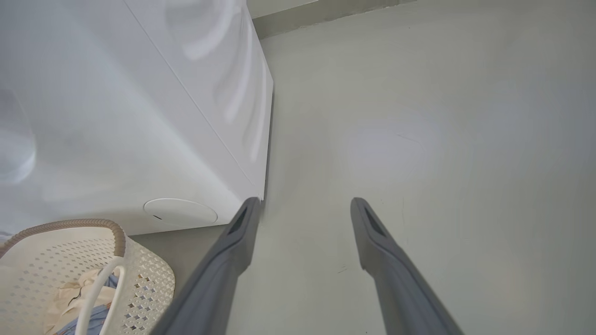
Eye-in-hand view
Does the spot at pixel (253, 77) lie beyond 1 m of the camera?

No

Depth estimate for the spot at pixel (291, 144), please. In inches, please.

19.4 in

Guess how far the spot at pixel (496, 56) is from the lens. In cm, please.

48.1 cm

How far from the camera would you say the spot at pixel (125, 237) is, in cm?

29.8 cm

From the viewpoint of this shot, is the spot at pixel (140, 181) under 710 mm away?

Yes

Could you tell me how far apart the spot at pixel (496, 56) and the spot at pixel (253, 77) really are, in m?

0.527 m

